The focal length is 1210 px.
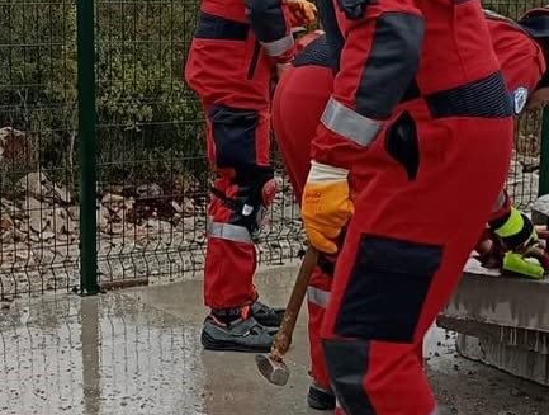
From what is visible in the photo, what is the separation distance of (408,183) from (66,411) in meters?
2.06

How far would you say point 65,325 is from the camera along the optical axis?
5926mm

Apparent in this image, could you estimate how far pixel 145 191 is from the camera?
8486 mm

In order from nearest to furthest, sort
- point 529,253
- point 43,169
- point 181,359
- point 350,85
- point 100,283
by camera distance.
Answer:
point 350,85
point 529,253
point 181,359
point 100,283
point 43,169

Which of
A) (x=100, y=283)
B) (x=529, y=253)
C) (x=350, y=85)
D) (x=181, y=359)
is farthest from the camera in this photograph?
(x=100, y=283)

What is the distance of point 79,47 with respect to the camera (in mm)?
6240

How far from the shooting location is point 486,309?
466 cm

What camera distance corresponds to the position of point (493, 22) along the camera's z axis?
4.22 meters

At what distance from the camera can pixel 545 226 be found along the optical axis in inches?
208

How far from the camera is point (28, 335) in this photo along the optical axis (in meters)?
5.75

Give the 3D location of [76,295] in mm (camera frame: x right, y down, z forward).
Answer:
(-1074, 475, 6540)

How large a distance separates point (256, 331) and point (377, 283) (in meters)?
2.32

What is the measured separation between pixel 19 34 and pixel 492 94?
3.97m

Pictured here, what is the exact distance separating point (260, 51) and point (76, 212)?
3.63 metres

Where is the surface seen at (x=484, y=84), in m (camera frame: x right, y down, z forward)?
(0.56, -0.33, 3.30)

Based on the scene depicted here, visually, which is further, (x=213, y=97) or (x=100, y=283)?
(x=100, y=283)

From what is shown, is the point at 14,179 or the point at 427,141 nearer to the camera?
the point at 427,141

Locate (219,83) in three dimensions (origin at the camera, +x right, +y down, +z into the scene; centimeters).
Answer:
(-24, -55, 539)

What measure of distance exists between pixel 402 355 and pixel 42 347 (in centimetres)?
268

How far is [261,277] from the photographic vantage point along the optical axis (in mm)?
6936

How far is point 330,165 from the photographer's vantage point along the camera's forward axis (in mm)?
3199

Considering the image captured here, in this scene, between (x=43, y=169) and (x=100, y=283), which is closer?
(x=100, y=283)

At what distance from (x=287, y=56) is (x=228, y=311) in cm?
119
